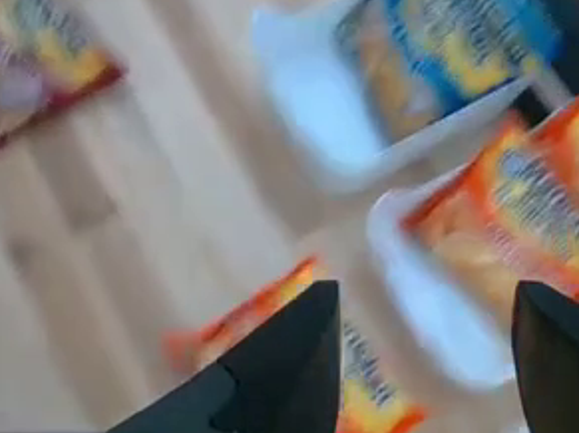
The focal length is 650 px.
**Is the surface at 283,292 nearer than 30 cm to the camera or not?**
no

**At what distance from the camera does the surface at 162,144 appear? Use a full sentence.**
The surface at 162,144 lies at roughly 51.5 cm from the camera.

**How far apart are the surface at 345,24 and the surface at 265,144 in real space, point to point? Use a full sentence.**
From the surface at 345,24 to the surface at 265,144 it is 11.7 cm.

